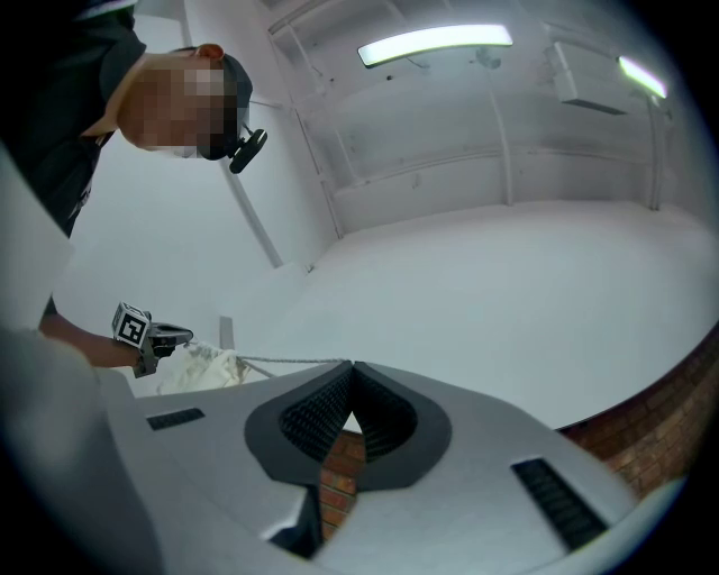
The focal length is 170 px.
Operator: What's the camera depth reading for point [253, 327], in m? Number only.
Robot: 0.75
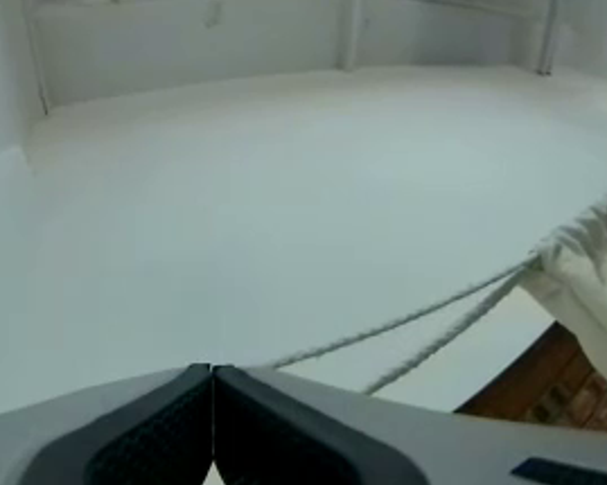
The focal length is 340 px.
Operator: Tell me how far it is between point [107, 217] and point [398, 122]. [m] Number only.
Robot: 1.19
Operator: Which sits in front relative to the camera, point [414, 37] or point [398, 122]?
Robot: point [398, 122]
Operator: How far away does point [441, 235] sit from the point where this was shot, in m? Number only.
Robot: 0.83
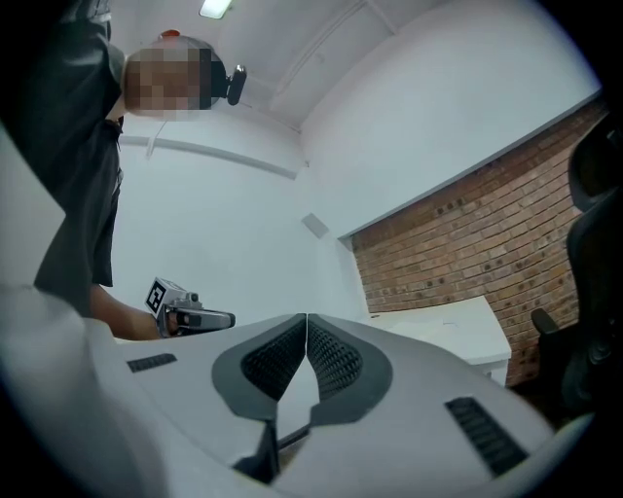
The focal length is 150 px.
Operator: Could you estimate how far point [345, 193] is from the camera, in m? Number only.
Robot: 1.17
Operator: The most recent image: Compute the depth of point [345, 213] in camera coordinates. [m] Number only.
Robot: 1.17
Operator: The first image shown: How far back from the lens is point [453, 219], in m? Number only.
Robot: 1.32
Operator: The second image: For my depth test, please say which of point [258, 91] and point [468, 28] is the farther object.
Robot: point [468, 28]
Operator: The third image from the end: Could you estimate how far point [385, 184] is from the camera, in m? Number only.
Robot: 1.55
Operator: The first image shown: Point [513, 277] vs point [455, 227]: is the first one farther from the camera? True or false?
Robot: False.
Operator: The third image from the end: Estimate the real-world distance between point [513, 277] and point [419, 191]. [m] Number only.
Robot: 1.26
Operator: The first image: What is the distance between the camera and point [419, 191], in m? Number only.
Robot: 1.49
